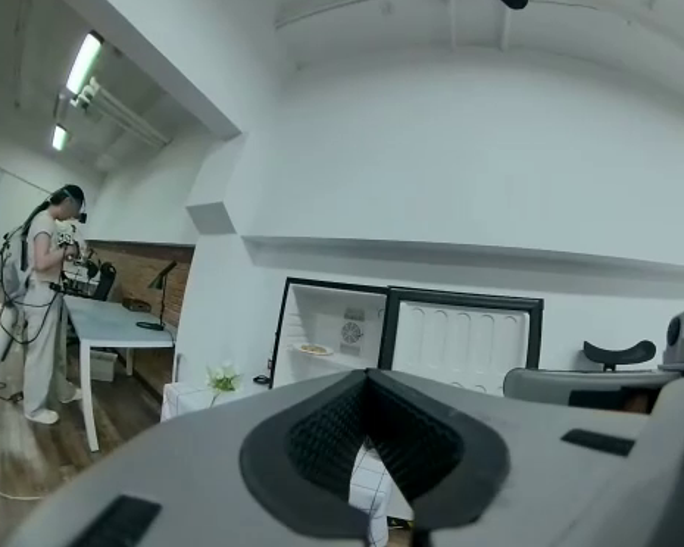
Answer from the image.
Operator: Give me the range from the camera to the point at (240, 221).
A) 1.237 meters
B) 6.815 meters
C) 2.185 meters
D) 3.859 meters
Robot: A)
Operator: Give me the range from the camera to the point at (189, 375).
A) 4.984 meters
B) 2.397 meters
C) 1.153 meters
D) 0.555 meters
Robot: C)
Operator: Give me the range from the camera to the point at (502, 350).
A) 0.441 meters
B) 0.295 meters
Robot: A)
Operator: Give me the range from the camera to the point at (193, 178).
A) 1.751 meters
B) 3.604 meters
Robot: A)
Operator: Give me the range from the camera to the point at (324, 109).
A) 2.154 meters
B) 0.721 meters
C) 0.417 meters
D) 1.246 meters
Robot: D)
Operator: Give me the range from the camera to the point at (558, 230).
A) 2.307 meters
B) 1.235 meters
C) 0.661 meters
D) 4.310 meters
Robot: C)
